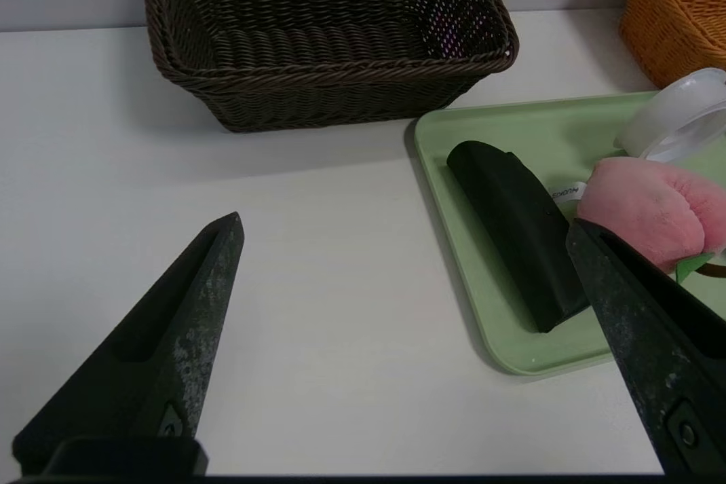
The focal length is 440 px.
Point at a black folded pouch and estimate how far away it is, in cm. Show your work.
Location: (520, 226)
Opposite edges: (479, 142), (573, 314)
Size in pixels = √((573 − 479)² + (314 − 142)²) = 196 px
Real size ≈ 16.7 cm
Depth = focal length × real size / size in pixels = 440 × 16.7 / 196 = 37.5 cm
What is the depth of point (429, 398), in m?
0.326
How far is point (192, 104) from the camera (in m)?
0.429
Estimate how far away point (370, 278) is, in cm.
36.5
